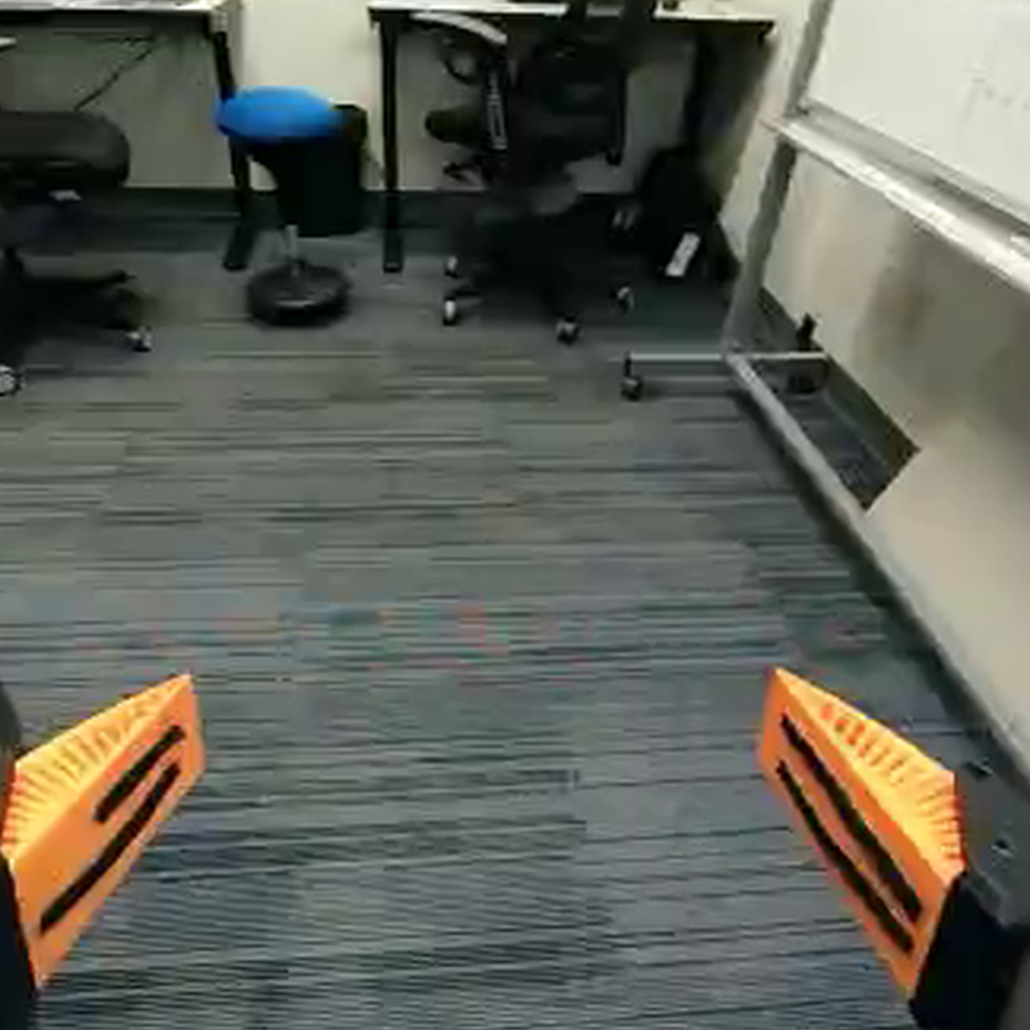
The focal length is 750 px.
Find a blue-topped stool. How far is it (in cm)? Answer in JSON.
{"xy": [302, 141], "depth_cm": 200.7}
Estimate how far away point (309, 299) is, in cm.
232.3
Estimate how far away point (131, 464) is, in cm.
176.5
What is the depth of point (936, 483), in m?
1.435
